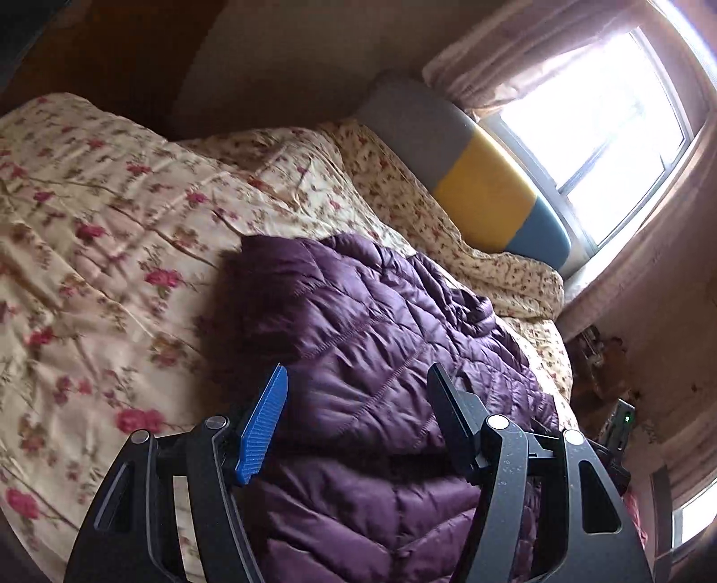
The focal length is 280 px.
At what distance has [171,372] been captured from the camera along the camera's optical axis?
0.475ft

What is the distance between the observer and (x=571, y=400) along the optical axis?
4.177 feet

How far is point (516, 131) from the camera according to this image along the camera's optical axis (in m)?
1.000

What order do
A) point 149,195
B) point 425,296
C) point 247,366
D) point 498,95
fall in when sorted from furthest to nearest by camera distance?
point 498,95
point 425,296
point 149,195
point 247,366

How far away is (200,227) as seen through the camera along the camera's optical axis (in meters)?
0.225

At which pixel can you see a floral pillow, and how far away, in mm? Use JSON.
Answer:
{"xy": [449, 228], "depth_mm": 869}

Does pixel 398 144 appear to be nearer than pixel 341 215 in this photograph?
No

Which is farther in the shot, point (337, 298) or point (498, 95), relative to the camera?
point (498, 95)

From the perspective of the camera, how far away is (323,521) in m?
0.116

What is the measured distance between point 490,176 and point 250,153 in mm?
798

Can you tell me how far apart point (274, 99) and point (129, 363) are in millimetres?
1303

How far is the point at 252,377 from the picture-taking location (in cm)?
18.2

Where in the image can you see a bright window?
(617, 116)

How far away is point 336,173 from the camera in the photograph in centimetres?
61.1

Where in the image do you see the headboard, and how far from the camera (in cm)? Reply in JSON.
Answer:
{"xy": [475, 179], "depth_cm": 85.3}

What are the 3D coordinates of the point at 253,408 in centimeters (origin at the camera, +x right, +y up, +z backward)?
(-3.5, -3.6, -8.3)

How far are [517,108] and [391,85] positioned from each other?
72.4 centimetres

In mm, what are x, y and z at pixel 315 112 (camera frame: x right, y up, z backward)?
(-196, 834, -1015)

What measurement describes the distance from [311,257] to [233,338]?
0.091m

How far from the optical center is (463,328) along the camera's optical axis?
0.389m

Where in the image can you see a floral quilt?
(113, 251)

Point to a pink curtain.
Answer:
[492, 58]
